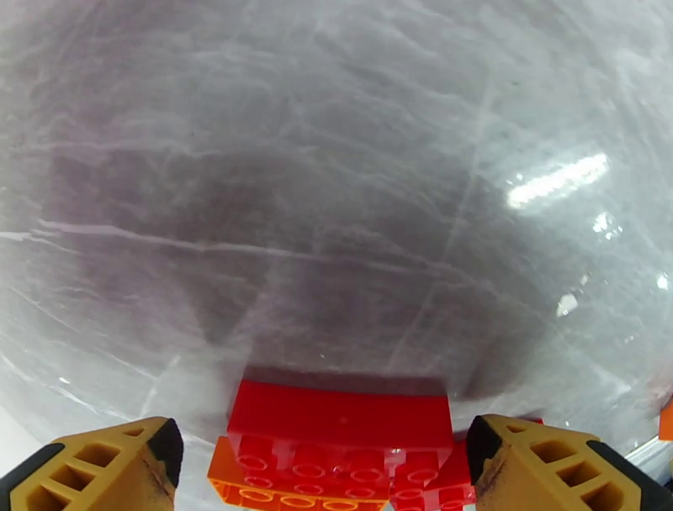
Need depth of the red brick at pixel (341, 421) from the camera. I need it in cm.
Depth: 9.0 cm.
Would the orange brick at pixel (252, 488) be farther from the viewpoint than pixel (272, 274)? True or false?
true
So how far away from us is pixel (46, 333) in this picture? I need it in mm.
I'd say 105 mm.
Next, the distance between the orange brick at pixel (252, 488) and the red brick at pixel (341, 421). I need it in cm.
Estimated: 4.3 cm.
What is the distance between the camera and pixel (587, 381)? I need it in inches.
3.7 in from the camera.
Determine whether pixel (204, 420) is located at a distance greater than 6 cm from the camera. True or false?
true
